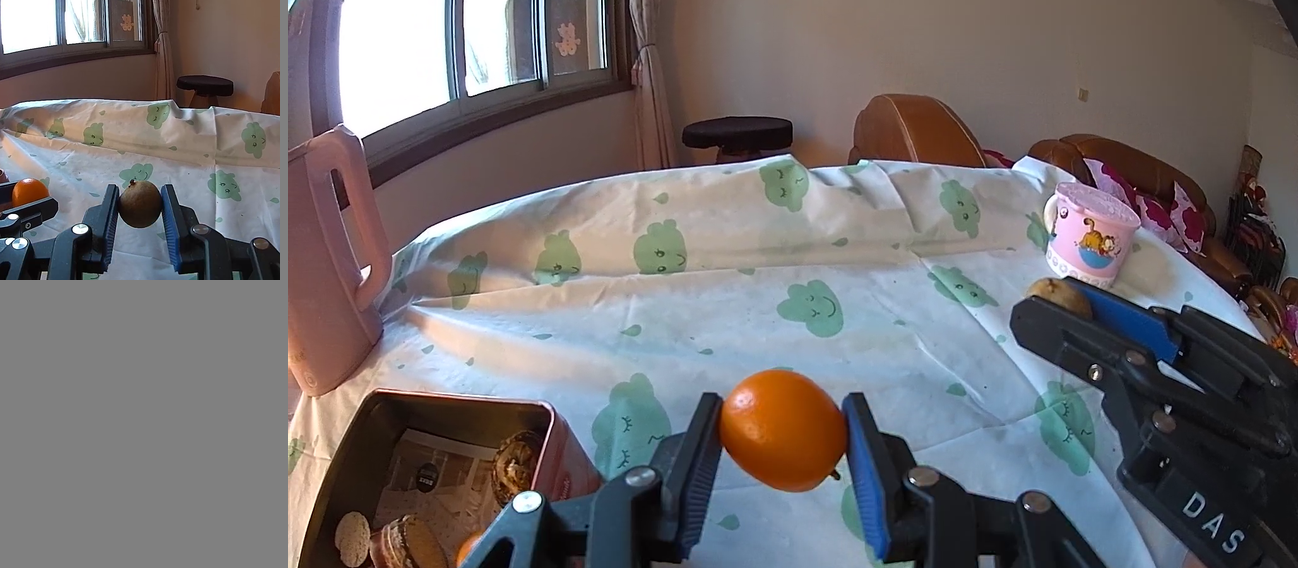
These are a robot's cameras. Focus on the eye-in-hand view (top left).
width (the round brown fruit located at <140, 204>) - 24 mm
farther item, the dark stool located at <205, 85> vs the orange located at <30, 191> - the dark stool
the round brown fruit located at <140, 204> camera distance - 103 mm
